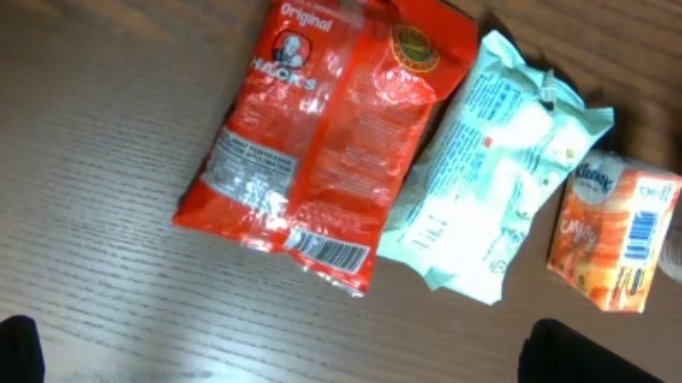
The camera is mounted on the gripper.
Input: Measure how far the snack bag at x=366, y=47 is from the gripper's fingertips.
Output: Approx. 18.7 centimetres.
